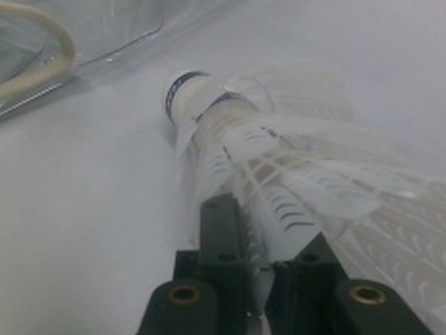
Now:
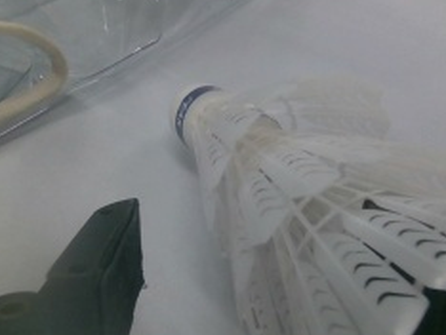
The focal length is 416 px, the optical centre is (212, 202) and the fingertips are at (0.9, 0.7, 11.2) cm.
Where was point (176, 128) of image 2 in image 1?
[166, 109]
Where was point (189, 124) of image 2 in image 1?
[176, 105]
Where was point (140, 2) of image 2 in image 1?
out of view
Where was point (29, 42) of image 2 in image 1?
[42, 26]
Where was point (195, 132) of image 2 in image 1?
[180, 111]
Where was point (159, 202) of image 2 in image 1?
[146, 176]
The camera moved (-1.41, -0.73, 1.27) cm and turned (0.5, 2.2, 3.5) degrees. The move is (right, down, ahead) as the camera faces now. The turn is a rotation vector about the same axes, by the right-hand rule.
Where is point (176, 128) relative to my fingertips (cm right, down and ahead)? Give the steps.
In image 1: (166, 109)
Lens distortion: small
Without the rotation = (166, 109) rotated by (-0.5, -2.2, -3.5) degrees = (144, 116)
Parallax in x = 144 − 176 = -32 px
Pixels from centre = 144 − 212 = -68 px
Depth = (focal length × move right − pixels from centre × move ahead) ÷ parallax = (416 × (-1.41) − (-68) × 1.27) ÷ (-32) = (-586.56 − (-86.36)) ÷ (-32) = -500.2 ÷ (-32) = 15.6 cm
Right of the camera = (x − centre x) × depth ÷ focal length = (176 − 212) × 15.6 ÷ 416 = -1.4 cm
Down from the camera = (y − centre y) × depth ÷ focal length = (128 − 202) × 15.6 ÷ 416 = -2.8 cm
From the fingertips = (right, down, depth) − fingertips = (-1.4, -2.8, 15.6) − (0.9, 0.7, 11.2) = (-2.3, -3.5, 4.4) cm
If I closed now, would that point be between the fingertips? no
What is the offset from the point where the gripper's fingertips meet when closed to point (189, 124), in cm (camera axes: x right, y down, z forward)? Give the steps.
In image 1: (176, 105)
Lens distortion: small
Without the rotation = (176, 105) rotated by (-0.5, -2.2, -3.5) degrees = (154, 111)
Parallax in x = 154 − 189 = -35 px
Pixels from centre = 154 − 212 = -58 px
Depth = (focal length × move right − pixels from centre × move ahead) ÷ parallax = (416 × (-1.41) − (-58) × 1.27) ÷ (-35) = (-586.56 − (-73.66)) ÷ (-35) = -512.9 ÷ (-35) = 14.7 cm
Right of the camera = (x − centre x) × depth ÷ focal length = (189 − 212) × 14.7 ÷ 416 = -0.8 cm
Down from the camera = (y − centre y) × depth ÷ focal length = (124 − 202) × 14.7 ÷ 416 = -2.8 cm
From the fingertips = (right, down, depth) − fingertips = (-0.8, -2.8, 14.7) − (0.9, 0.7, 11.2) = (-1.7, -3.5, 3.5) cm
If I closed now, would that point be between the fingertips? no
